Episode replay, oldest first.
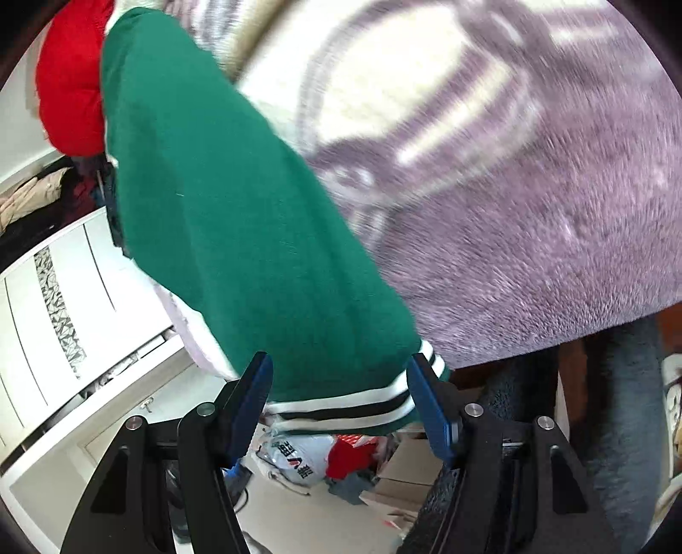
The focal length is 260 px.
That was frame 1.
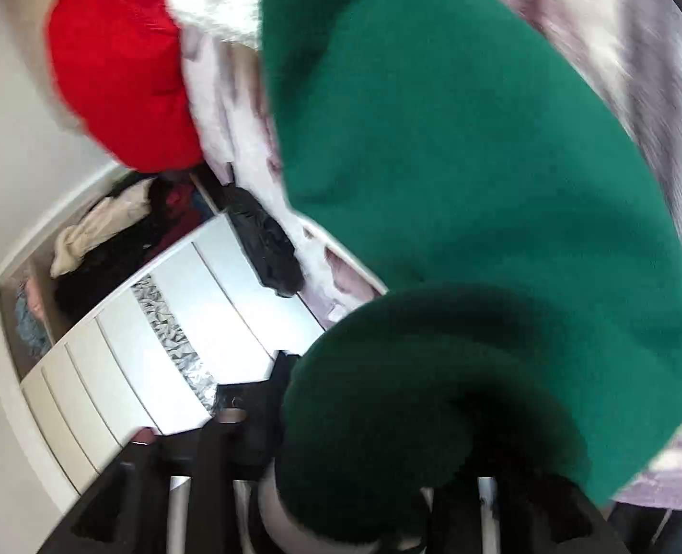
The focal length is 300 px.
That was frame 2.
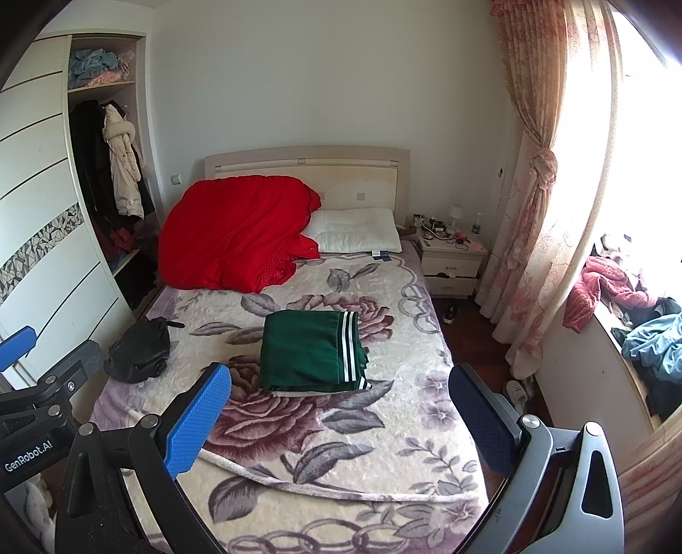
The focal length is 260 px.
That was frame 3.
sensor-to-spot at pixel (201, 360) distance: 1.3 meters
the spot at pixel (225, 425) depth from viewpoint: 1.0 meters
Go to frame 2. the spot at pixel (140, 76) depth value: 0.5 meters
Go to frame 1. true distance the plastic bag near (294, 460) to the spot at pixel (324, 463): 0.2 meters
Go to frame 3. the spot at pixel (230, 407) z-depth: 1.1 meters
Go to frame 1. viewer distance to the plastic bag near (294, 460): 1.2 meters
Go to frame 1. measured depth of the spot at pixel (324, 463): 1.3 meters
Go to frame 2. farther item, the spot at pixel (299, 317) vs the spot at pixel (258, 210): The spot at pixel (299, 317)
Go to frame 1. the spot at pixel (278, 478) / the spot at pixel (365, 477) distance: 0.5 meters
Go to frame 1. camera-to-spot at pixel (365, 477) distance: 1.2 meters
